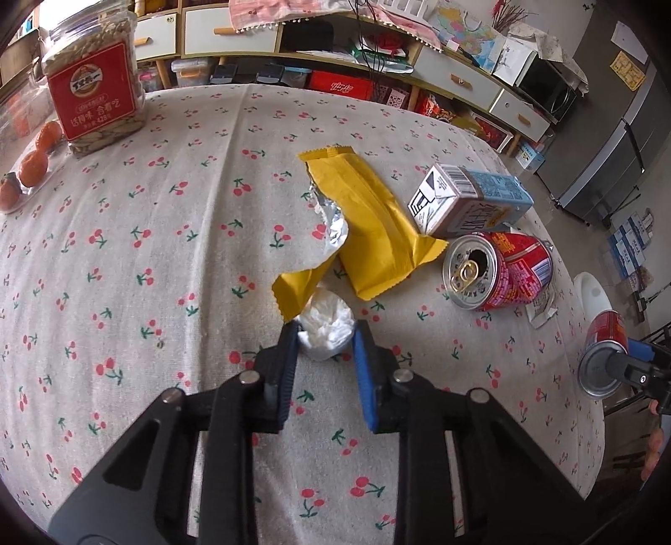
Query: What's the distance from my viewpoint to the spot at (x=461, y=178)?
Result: The spot at (x=461, y=178) sits about 0.148 m away.
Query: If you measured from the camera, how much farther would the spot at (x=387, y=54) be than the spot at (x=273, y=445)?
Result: by 0.661 m
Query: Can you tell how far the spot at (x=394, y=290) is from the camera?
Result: It's 0.152 m away.
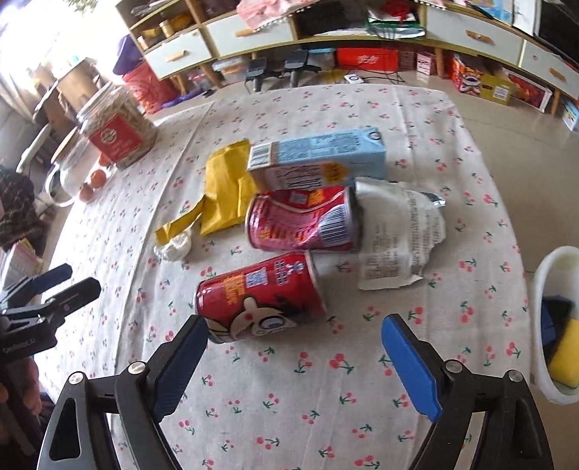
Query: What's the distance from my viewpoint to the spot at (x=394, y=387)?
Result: The spot at (x=394, y=387) sits about 0.138 m away.
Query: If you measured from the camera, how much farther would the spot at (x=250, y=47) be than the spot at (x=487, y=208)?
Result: by 0.660 m
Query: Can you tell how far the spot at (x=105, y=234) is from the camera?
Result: It's 0.292 m away.
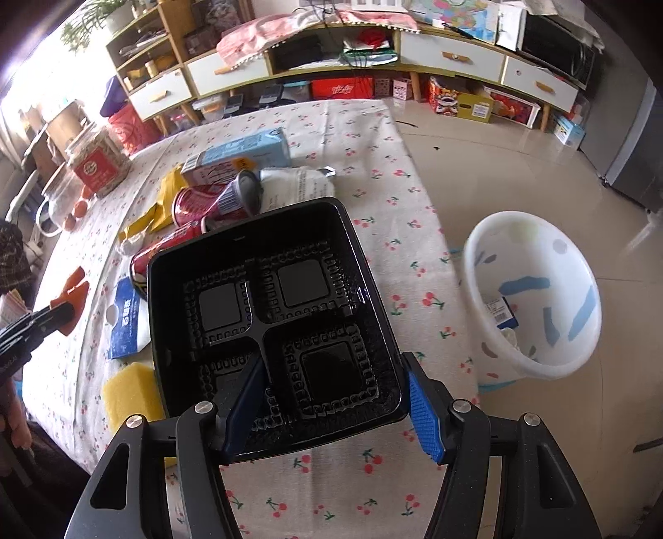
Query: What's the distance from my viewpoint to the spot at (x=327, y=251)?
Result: The spot at (x=327, y=251) sits about 0.148 m away.
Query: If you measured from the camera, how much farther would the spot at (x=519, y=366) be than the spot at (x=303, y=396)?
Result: by 0.043 m
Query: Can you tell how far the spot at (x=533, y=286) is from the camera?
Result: It's 0.286 m away.
